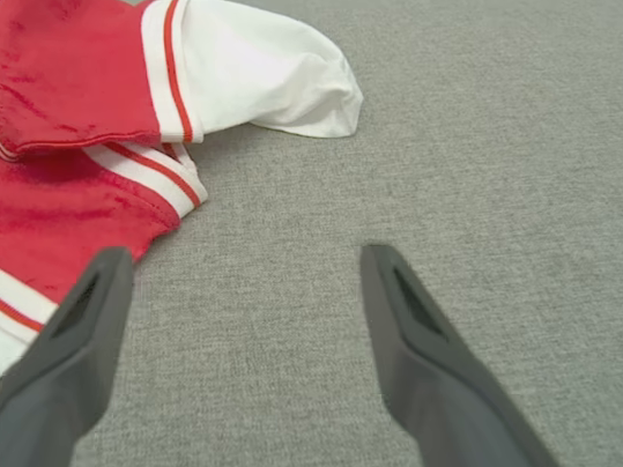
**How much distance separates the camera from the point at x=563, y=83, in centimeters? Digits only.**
30.8

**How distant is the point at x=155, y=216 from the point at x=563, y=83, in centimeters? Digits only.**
22.1

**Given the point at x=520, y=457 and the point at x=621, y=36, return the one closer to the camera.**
point at x=520, y=457

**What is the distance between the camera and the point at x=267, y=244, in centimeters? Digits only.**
21.4

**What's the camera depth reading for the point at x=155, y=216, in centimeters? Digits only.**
20.9

